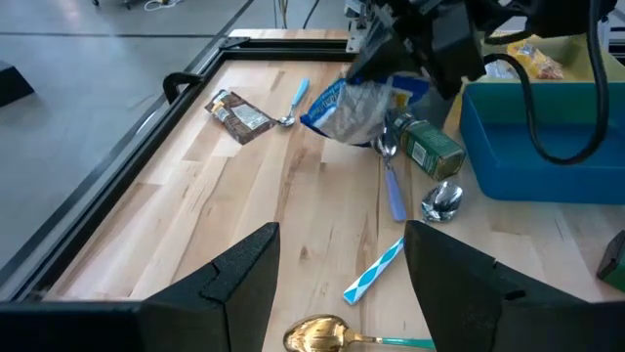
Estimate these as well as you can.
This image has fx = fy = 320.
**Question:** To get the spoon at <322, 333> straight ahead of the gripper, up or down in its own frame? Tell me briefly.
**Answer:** Move the gripper down.

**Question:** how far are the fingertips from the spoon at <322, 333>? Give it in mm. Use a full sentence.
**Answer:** The gap from the gripper tips to the spoon at <322, 333> is around 217 mm.

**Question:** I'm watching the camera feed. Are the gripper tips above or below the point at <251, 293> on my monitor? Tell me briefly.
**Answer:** The gripper tips appear above the point at <251, 293> in the image.

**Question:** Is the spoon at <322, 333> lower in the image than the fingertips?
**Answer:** Yes.

